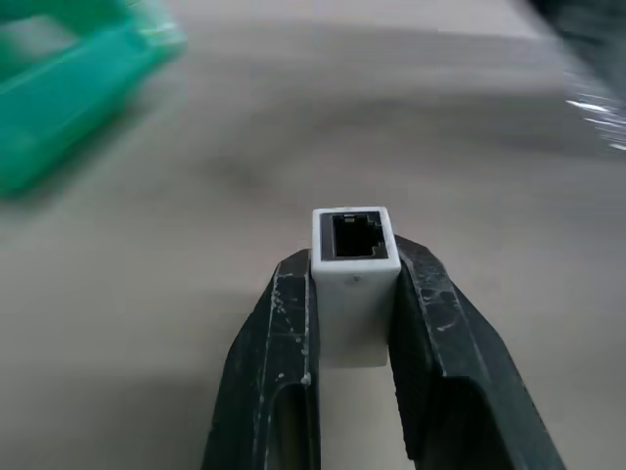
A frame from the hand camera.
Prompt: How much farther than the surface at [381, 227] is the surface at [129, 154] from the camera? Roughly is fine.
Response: 4 inches.

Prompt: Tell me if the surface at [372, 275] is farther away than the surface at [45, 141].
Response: No.

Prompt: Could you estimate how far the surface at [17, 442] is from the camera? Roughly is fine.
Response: Depth: 4 inches.

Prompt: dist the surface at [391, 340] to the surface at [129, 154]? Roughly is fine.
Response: Close to 6 inches.

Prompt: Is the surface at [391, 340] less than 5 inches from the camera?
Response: Yes.

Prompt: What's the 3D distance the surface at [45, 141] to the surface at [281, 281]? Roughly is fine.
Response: Looks like 5 inches.

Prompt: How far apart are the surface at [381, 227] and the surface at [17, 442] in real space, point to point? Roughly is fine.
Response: 4 inches or so.

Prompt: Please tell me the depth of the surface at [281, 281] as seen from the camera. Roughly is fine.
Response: Depth: 3 inches.

